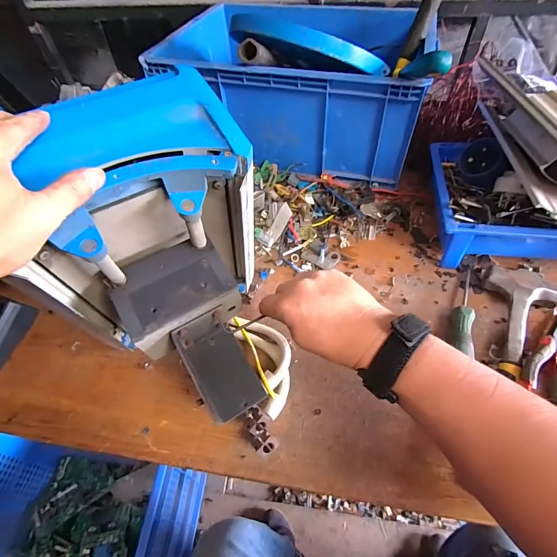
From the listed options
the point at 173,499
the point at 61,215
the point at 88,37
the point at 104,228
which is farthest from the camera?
the point at 88,37

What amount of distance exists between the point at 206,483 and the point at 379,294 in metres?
0.816

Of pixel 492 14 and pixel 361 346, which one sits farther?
pixel 492 14

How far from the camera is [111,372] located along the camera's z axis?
0.435 meters

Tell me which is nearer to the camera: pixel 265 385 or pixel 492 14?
pixel 265 385

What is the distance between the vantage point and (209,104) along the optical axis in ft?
0.965

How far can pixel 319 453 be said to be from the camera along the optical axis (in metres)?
0.366

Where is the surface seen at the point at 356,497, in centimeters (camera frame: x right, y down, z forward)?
(8.1, 22.9, 33.9)

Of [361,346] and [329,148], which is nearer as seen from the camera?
[361,346]

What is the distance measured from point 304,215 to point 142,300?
32.7 cm

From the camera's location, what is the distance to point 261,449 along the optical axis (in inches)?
13.47

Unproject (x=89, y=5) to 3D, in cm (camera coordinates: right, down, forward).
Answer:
(-46.0, -66.4, 83.8)

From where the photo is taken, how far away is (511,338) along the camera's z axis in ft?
1.348

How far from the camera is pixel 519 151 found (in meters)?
0.444

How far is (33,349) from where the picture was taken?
465 millimetres

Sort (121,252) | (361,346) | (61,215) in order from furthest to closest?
(121,252) → (361,346) → (61,215)

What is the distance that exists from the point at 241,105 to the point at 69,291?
0.426 metres

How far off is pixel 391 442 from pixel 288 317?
0.684 feet

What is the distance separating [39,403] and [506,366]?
57.2 centimetres

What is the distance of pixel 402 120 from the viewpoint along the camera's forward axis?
0.516m

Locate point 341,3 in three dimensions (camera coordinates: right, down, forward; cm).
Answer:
(14.0, -60.7, 74.6)

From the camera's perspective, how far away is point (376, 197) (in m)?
0.596

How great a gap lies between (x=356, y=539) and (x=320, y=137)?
3.096ft
